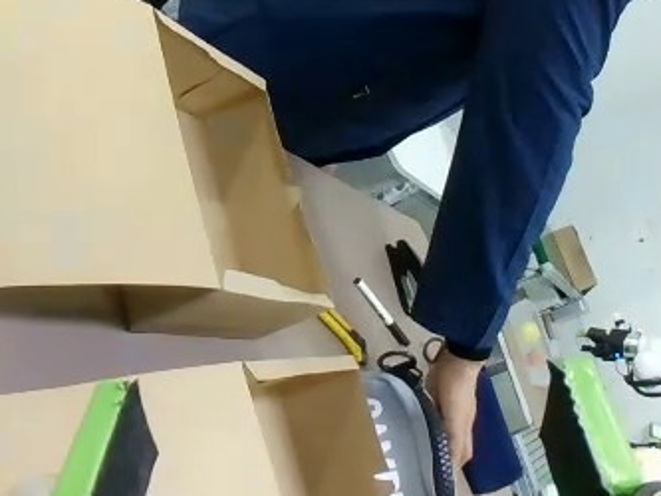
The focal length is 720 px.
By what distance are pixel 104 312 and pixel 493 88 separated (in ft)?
1.424

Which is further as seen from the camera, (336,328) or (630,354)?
(630,354)

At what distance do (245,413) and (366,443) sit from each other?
21.6cm

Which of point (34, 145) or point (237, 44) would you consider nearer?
point (34, 145)

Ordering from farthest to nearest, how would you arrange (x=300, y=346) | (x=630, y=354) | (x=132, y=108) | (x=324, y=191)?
1. (x=630, y=354)
2. (x=324, y=191)
3. (x=300, y=346)
4. (x=132, y=108)

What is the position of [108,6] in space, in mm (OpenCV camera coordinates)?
(-165, -175, 492)

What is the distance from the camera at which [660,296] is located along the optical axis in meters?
3.264

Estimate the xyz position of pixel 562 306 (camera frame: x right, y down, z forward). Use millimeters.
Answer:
(912, 239, 2733)

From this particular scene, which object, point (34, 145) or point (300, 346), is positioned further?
point (300, 346)

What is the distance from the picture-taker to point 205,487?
405 mm

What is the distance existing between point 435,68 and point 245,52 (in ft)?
0.748

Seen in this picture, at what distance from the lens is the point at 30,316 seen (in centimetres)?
43.2

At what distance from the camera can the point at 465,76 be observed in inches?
33.73

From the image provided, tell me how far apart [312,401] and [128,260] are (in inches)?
11.58

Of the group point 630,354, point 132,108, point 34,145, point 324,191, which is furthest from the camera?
point 630,354

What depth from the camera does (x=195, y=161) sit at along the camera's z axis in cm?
68.6

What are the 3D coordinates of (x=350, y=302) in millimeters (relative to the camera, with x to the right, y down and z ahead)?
(24, 68, 888)

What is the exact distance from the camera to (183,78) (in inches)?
25.31

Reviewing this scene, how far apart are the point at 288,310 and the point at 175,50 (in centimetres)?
24.5

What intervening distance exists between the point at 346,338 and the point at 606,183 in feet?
10.016

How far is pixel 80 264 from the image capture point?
0.398m

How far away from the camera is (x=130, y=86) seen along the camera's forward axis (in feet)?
1.568

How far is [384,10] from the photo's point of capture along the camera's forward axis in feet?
2.548
